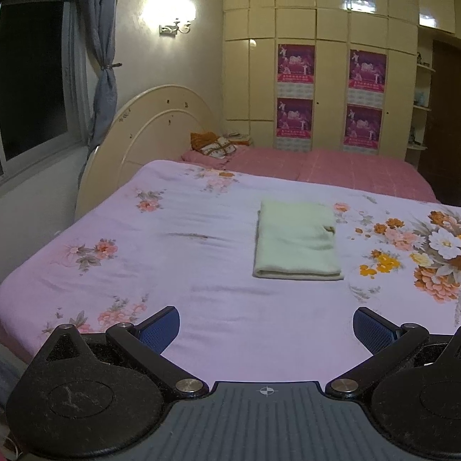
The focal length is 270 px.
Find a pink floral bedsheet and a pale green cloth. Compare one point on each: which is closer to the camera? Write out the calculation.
Pink floral bedsheet: at (203, 276), depth ≈ 53.7 cm
Pale green cloth: at (297, 239), depth ≈ 62.0 cm
Compare the depths: 53.7 < 62.0
Closer to the camera: pink floral bedsheet
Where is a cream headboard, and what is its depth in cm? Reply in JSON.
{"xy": [142, 142], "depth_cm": 147.9}
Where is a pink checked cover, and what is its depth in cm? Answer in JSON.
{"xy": [338, 167], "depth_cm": 189.5}
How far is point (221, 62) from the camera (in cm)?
236.5
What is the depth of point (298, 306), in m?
0.482
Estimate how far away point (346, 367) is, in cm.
36.9
